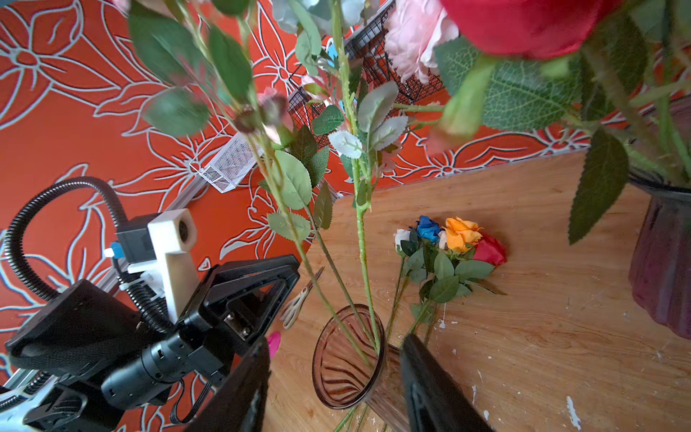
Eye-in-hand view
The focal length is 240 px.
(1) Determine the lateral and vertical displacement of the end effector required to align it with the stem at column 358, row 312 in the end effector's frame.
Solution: right: 2.8 cm; down: 14.3 cm
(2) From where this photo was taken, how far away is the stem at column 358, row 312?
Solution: around 28.5 cm
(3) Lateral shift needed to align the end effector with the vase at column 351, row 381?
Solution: right: 1.8 cm
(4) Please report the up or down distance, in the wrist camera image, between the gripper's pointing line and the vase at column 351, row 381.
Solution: down: 19.3 cm
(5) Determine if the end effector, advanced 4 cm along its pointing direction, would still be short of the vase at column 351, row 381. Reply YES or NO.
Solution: YES
